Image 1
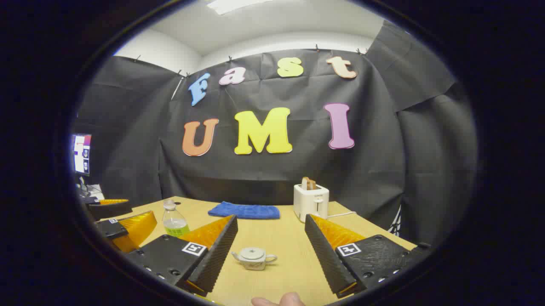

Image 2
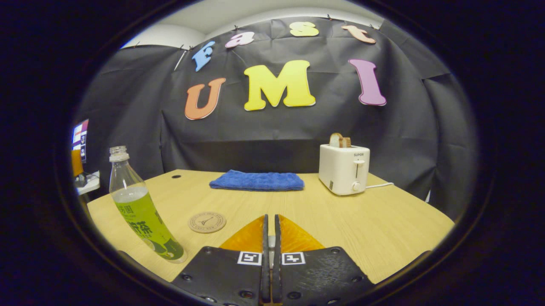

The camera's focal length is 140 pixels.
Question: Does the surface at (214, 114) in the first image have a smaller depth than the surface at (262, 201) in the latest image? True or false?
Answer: False

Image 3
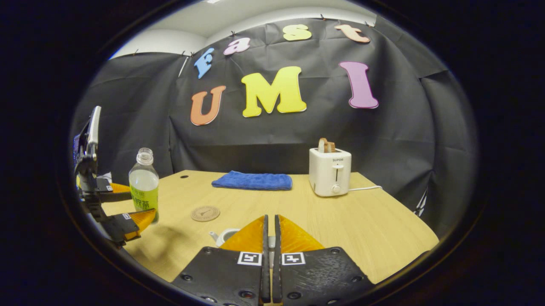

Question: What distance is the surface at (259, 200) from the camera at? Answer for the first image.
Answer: 77.4 centimeters

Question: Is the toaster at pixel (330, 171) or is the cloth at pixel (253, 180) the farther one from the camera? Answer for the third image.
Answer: The cloth

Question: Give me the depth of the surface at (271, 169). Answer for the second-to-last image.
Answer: 66.5 centimeters

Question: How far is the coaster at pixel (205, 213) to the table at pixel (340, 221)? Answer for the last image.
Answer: 37.3 centimeters

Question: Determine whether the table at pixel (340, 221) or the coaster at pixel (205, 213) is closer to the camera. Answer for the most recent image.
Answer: The table

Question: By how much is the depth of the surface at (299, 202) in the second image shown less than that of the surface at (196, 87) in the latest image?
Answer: 45.9 centimeters

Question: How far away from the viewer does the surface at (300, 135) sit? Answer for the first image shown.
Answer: 75.7 centimeters

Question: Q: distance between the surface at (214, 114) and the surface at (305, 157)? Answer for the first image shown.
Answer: 71.6 centimeters

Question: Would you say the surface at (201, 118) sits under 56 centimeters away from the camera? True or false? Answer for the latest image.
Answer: False

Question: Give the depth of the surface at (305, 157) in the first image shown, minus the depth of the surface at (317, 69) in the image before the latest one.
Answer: 21.7 centimeters

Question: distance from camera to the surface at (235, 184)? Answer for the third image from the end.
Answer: 78.7 centimeters

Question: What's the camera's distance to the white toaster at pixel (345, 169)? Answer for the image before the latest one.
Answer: 35.6 centimeters

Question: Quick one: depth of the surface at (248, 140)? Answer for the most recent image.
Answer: 72.5 centimeters

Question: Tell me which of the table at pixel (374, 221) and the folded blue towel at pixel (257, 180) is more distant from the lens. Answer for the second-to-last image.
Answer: The folded blue towel

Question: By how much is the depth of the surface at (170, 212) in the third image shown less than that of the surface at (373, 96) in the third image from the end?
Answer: 34.3 centimeters

